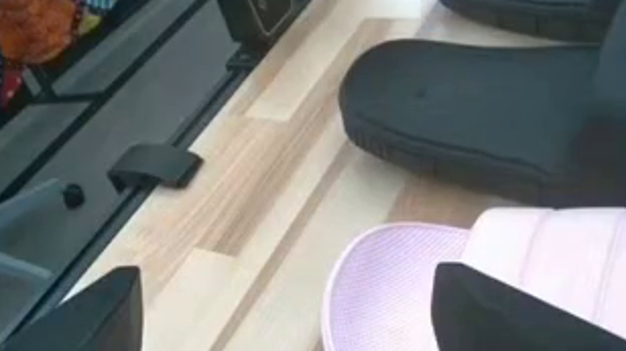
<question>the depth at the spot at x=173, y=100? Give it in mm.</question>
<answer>Roughly 2096 mm from the viewpoint.</answer>
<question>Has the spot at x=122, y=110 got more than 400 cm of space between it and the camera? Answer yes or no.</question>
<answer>no</answer>
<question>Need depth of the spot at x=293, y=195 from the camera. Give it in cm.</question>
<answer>34.6 cm, roughly.</answer>
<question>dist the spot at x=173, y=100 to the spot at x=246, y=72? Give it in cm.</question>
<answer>~169.9 cm</answer>
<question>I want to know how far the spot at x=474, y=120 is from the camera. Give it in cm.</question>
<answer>It's 31.1 cm away.</answer>
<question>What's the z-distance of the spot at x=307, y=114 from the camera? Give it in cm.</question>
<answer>It's 39.8 cm away.</answer>
